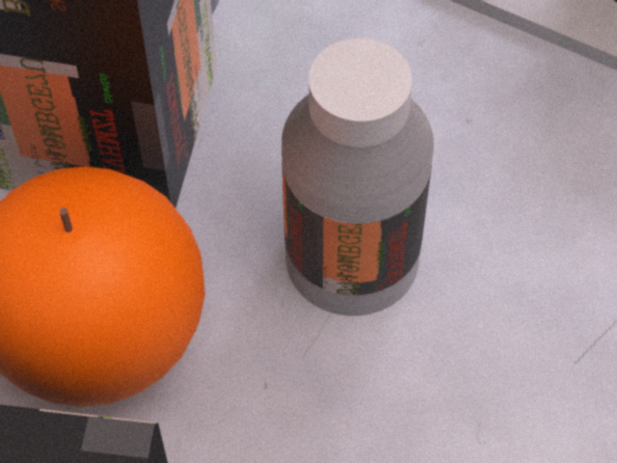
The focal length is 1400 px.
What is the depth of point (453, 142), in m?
0.518
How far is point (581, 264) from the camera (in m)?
0.491
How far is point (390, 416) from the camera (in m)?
0.461
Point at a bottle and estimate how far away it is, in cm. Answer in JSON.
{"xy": [356, 179], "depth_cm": 41.5}
